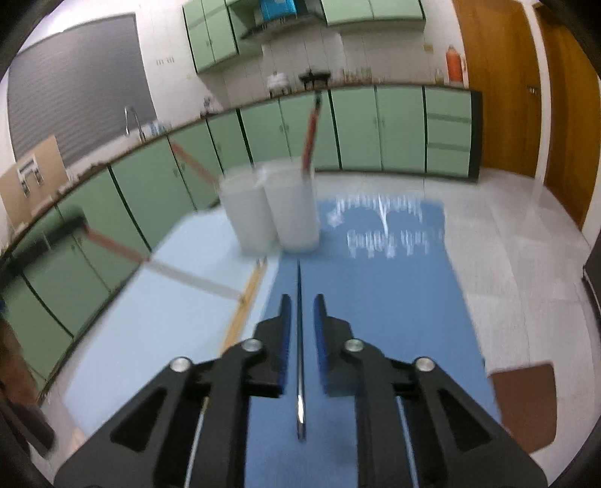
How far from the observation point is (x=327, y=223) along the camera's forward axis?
418 millimetres

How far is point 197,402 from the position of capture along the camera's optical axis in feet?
0.197

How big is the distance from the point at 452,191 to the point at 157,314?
1837 mm

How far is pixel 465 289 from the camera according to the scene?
792mm

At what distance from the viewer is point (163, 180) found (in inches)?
54.79

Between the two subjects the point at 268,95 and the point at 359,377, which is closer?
the point at 359,377

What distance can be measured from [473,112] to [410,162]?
2.341 feet

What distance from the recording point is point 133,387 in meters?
0.199

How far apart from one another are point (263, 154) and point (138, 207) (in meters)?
1.336

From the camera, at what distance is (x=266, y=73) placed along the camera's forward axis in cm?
206.0

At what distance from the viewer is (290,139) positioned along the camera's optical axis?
6.420ft

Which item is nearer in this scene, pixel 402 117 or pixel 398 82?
pixel 398 82

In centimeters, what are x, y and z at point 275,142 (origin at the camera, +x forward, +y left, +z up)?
(203.8, 24.9, 98.9)

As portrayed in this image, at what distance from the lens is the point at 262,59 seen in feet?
6.394

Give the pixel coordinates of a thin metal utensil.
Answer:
(301, 357)

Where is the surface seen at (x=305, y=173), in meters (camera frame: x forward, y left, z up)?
(0.294, -0.005, 0.094)

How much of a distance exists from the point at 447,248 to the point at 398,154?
984mm

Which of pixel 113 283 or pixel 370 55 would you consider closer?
pixel 113 283
